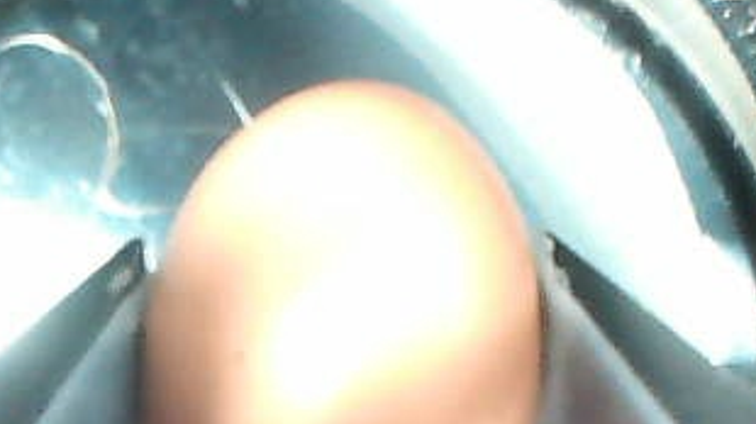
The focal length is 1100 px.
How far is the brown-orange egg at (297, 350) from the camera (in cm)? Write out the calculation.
Actual size ≈ 4.4 cm
Opposite edges: (143, 379), (541, 306)
Size in the image = √((541 − 143)² + (379 − 306)²) = 405 px
Depth = focal length × actual size ÷ size in the image = 1100 × 4.4 ÷ 405 = 12.0 cm
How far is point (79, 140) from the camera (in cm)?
18.2
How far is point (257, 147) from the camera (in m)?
0.124
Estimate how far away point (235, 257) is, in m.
0.115
